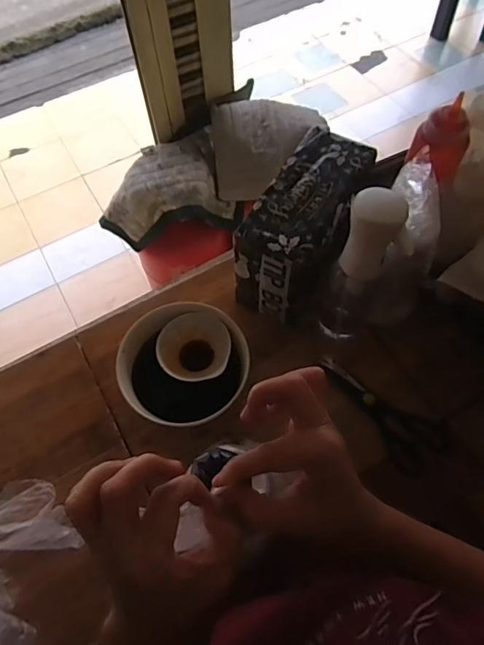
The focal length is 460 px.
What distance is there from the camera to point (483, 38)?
2.325 meters

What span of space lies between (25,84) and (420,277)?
93.81 inches

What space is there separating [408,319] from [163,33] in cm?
89.5

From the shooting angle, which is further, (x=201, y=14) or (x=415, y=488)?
(x=201, y=14)

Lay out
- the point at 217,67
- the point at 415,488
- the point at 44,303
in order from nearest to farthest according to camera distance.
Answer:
the point at 415,488
the point at 217,67
the point at 44,303

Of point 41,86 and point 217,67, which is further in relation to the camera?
point 41,86

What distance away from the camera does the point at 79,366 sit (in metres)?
0.706

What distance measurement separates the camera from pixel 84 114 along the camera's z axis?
2158mm

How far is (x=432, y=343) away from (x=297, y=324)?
198mm

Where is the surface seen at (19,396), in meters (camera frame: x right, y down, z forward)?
(-0.332, 0.110, 0.690)

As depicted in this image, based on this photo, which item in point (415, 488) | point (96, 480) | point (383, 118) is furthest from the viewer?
point (383, 118)

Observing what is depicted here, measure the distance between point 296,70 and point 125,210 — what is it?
4.703 feet

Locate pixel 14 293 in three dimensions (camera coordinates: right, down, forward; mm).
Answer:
(-841, -109, 1709)

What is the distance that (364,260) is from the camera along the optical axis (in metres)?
0.536

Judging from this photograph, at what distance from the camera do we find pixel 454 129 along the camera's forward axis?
60.1cm

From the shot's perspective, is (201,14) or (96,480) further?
(201,14)

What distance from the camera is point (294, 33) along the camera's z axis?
7.945 ft

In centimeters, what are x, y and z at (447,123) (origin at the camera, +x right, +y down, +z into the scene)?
(26.3, -25.5, 59.1)

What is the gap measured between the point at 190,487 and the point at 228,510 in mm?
33

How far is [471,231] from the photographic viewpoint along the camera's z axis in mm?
638

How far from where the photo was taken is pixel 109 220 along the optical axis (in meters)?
1.275

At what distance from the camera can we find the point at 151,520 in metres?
0.280

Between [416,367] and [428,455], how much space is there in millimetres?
125
